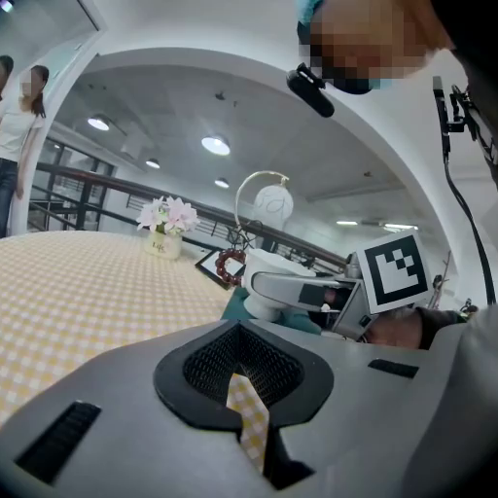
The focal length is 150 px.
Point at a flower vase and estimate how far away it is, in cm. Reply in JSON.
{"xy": [165, 246], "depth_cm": 42.2}
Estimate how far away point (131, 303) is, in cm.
20.1
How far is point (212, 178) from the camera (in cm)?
486.6
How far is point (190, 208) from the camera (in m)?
0.44
